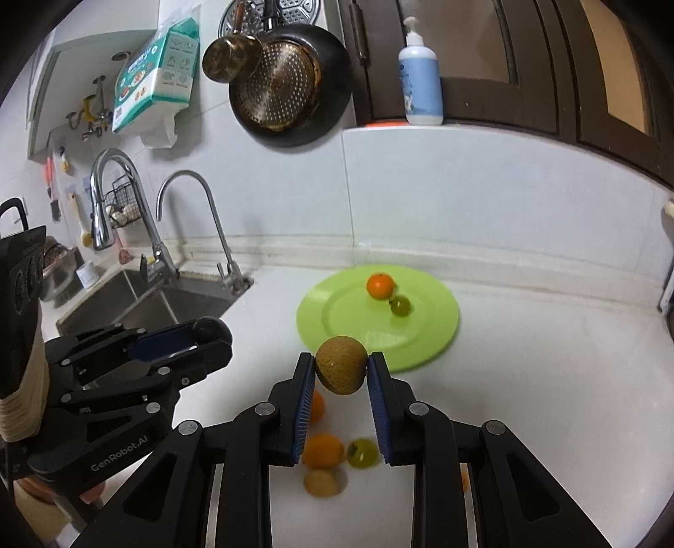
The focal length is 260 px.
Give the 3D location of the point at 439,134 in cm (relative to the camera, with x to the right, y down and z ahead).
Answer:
(14.1, -22.2, 30.3)

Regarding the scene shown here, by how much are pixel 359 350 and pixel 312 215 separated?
0.39 m

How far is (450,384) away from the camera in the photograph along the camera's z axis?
254 mm

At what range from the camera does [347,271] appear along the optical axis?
1.422 ft

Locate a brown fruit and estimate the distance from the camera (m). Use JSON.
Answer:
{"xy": [341, 370], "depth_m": 0.106}

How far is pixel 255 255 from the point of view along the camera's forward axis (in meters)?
0.55

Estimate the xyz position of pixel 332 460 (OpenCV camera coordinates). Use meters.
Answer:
(-0.006, 0.144, 0.185)

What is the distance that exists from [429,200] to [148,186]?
0.76 metres

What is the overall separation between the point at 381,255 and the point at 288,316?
0.613ft

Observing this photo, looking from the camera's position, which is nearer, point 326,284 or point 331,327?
point 331,327

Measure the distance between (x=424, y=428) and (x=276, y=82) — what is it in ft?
1.42

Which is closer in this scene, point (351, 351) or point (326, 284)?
point (351, 351)

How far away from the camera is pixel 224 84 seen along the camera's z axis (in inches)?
13.47

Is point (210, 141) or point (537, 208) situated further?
point (210, 141)

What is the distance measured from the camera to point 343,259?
0.47 m

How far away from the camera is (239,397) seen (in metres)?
0.27

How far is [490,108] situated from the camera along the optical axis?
0.29 metres

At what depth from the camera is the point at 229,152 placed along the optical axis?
1.421 ft
